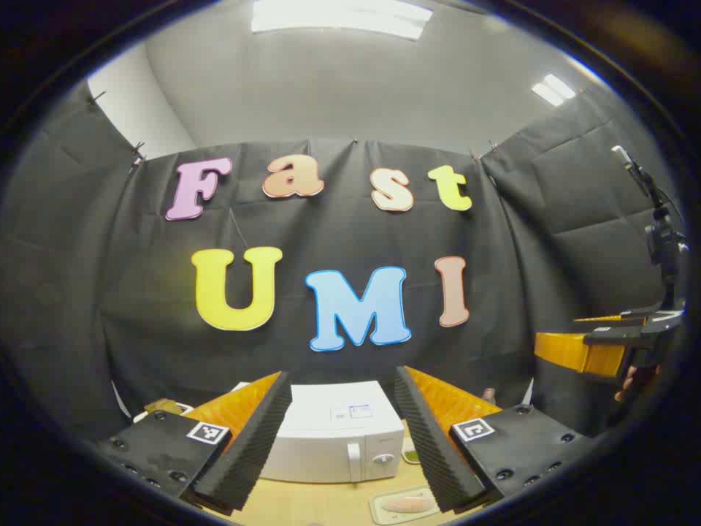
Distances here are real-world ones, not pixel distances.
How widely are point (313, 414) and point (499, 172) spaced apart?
4.740 ft

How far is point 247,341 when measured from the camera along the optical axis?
0.728 meters

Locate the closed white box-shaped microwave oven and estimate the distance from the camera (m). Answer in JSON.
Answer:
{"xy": [342, 438], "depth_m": 0.336}

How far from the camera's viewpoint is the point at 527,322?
33.00 inches

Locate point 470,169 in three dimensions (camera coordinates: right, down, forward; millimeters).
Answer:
(711, -629, 1147)

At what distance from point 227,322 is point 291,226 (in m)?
0.476

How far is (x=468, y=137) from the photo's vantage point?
2063mm

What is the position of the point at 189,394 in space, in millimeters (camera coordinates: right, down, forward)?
(-595, 555, 580)

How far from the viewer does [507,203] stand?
1.012m

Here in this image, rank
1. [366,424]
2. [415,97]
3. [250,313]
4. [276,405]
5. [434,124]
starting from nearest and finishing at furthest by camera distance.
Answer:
[276,405] → [366,424] → [250,313] → [415,97] → [434,124]

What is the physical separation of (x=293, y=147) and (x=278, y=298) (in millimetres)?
813

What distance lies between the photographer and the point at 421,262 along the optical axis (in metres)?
0.929

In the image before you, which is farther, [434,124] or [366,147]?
[434,124]

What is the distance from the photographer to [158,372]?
56.5cm

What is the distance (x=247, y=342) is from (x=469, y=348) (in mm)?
893

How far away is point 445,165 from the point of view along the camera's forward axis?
1.121m

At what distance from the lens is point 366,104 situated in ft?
6.022

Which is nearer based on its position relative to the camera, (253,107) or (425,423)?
(425,423)
